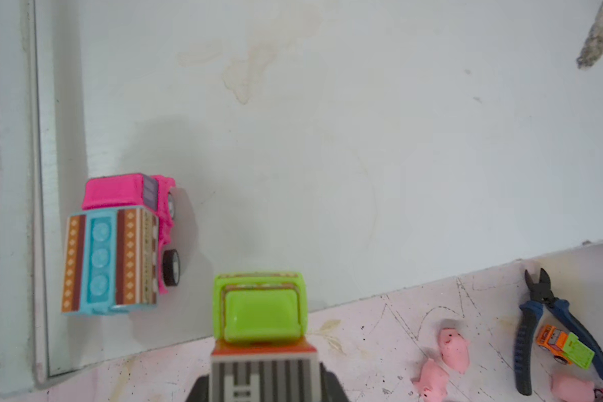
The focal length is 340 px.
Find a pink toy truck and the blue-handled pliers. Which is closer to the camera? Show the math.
Pink toy truck: at (120, 264), depth ≈ 10.1 cm
Blue-handled pliers: at (542, 300), depth ≈ 45.7 cm
Compare the depths: 10.1 < 45.7
Closer: pink toy truck
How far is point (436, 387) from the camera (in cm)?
40.9
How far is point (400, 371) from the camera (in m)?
0.44
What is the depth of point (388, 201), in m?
0.14
